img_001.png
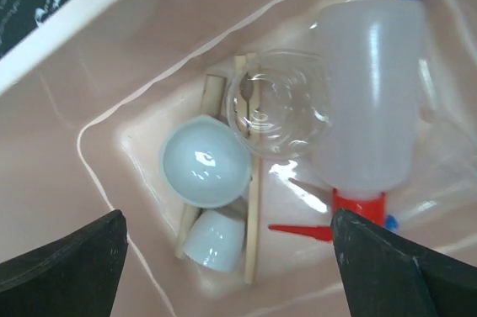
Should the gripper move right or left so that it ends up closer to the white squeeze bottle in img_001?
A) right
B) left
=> A
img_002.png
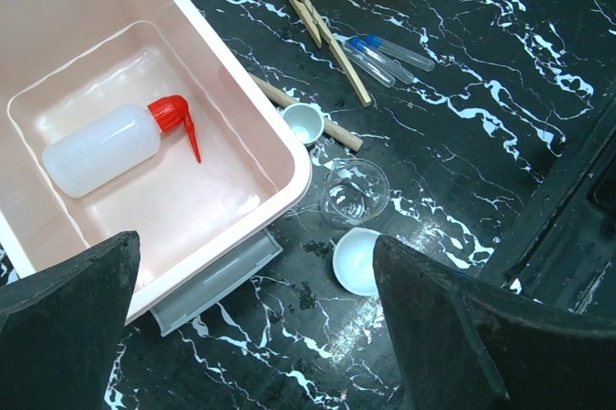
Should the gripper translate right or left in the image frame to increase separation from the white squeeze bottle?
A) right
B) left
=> A
